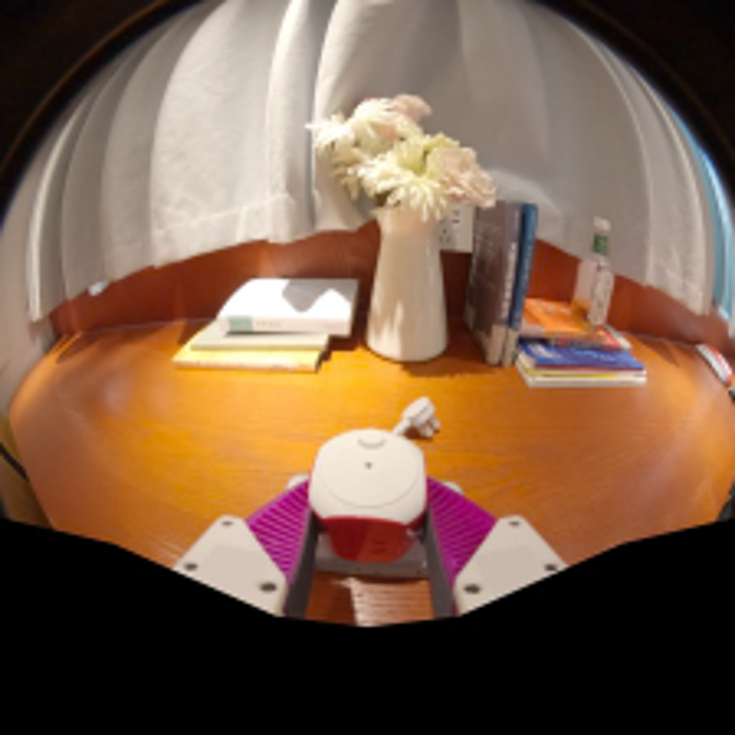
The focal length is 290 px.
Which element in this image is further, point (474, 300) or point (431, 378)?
point (474, 300)

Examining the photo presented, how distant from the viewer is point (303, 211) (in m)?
0.356

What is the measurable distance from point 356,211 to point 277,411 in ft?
0.920

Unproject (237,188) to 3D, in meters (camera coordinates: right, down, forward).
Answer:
(-0.235, -0.322, 0.404)

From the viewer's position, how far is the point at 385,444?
146 mm

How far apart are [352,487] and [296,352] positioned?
1.029 feet

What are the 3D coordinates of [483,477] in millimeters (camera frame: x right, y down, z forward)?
(110, 105, 243)

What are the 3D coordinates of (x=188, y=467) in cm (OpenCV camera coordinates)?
(-19.6, 11.0, 25.4)

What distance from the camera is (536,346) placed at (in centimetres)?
39.3

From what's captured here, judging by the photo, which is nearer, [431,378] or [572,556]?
[572,556]

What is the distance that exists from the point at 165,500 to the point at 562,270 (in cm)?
73.6

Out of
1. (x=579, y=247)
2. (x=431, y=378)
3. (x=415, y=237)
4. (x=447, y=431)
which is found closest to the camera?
(x=447, y=431)

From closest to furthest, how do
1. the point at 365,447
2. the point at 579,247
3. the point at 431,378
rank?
the point at 365,447 → the point at 431,378 → the point at 579,247

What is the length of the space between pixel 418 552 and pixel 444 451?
131mm

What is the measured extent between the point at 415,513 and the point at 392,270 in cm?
32.0

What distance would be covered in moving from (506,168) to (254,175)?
0.468 m

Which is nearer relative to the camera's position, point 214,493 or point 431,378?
point 214,493

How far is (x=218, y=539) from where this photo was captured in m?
0.078

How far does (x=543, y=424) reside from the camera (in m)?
0.292

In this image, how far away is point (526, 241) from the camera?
30.0 cm

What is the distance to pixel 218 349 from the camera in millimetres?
431

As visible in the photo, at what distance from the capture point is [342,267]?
20.50 inches

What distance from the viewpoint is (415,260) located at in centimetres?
35.8
